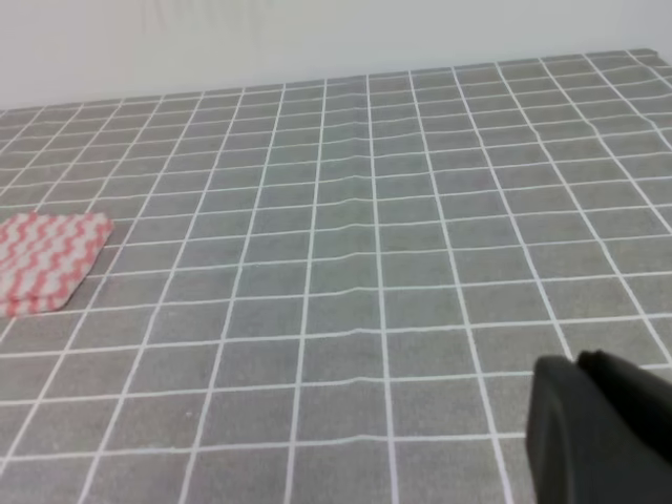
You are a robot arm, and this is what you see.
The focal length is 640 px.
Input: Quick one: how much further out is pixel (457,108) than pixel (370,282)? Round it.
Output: 0.22 meters
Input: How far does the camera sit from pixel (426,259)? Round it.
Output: 0.40 meters
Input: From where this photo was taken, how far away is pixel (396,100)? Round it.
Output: 0.64 meters
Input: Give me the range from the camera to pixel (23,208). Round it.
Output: 0.52 meters
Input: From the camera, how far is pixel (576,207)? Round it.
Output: 0.44 meters
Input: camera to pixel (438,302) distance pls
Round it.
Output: 0.37 meters
